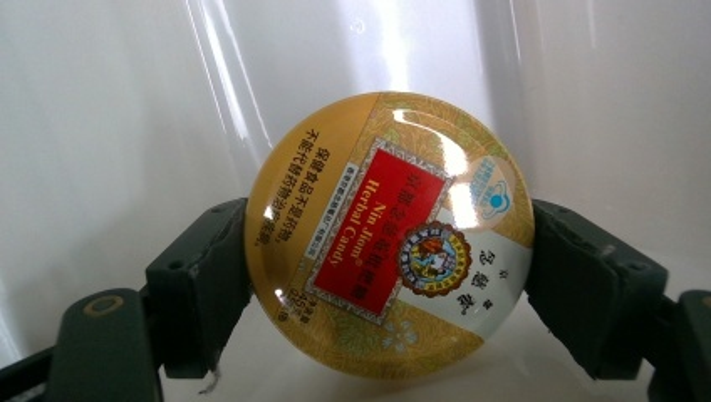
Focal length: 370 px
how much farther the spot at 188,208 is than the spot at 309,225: 10.7 centimetres
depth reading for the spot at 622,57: 18.2 centimetres
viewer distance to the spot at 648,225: 20.0 centimetres
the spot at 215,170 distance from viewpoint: 17.9 centimetres
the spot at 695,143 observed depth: 19.2 centimetres
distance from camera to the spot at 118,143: 17.4 centimetres
